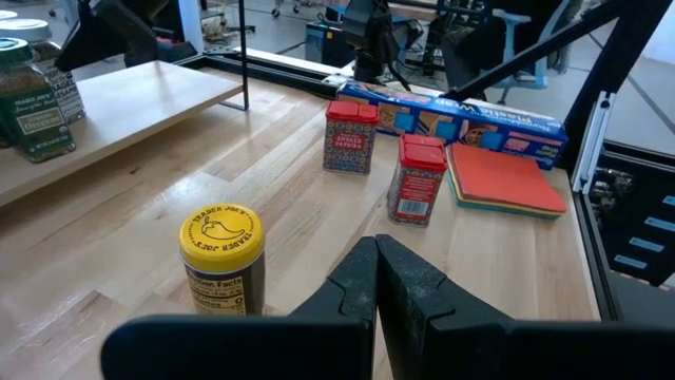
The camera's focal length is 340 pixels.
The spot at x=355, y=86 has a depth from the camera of 567 mm.
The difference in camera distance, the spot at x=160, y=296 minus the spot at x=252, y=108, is -315 mm.
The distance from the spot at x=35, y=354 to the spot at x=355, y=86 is 501 mm.
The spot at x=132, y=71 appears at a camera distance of 565 mm.
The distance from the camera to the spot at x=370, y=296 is 67 mm.
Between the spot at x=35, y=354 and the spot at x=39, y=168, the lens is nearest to the spot at x=35, y=354.
